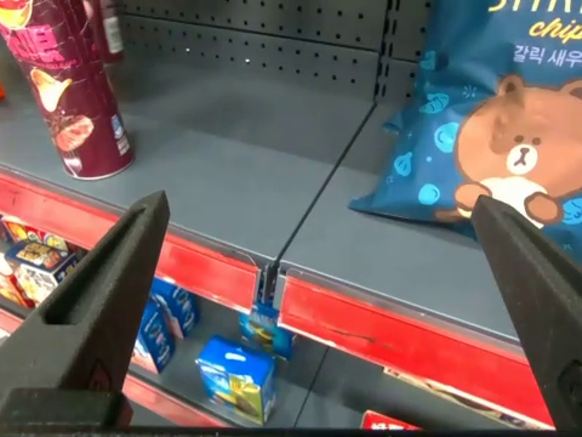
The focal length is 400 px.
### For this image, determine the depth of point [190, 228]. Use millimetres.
327 mm.

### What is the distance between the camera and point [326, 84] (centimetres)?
50 cm.

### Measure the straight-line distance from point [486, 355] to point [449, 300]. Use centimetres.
4 cm.

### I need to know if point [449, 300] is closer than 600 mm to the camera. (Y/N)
Y.

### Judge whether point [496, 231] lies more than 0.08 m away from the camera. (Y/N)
Y.

